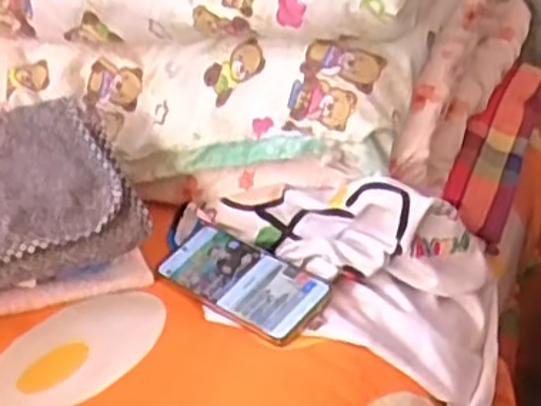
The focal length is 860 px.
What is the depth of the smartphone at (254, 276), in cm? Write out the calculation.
Edge pixels: (174, 248), (313, 319)
Real size parallel to the image plane ~ 14.4 cm
Size in the image = sqrt((313 - 174)**2 + (319 - 248)**2) = 156 px
Depth = focal length * real size / size in the image = 860 * 14.4 / 156 = 79.4 cm
